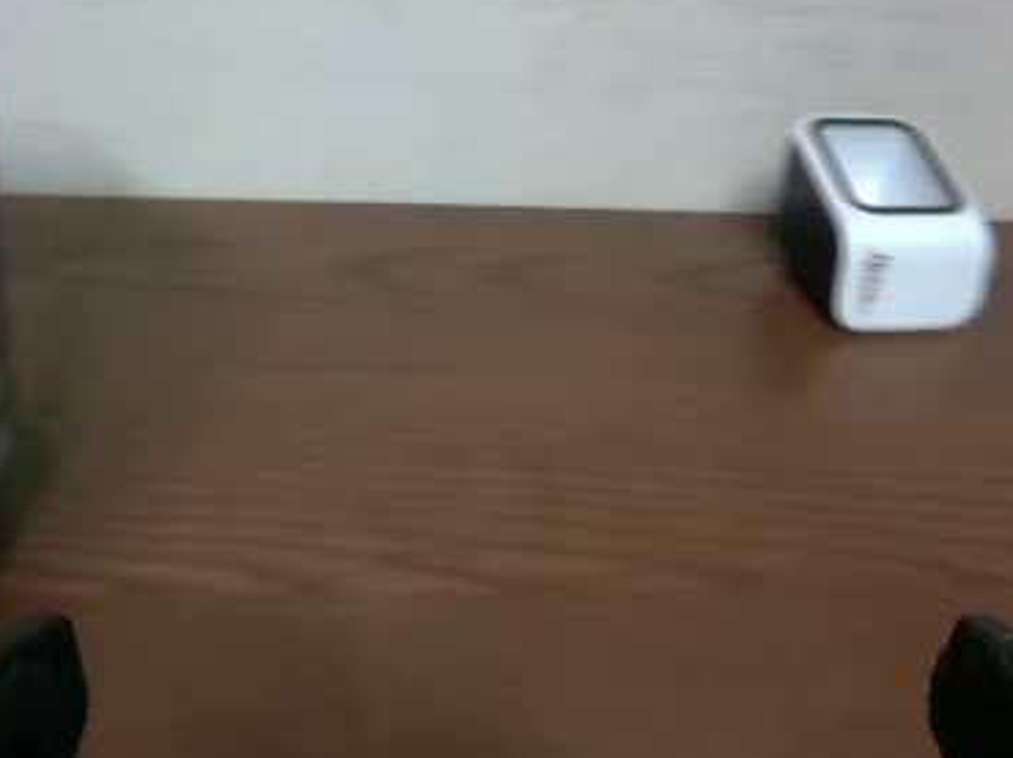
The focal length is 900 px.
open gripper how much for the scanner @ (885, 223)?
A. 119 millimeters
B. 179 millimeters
A
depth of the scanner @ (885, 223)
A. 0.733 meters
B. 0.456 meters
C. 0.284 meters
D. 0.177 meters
B
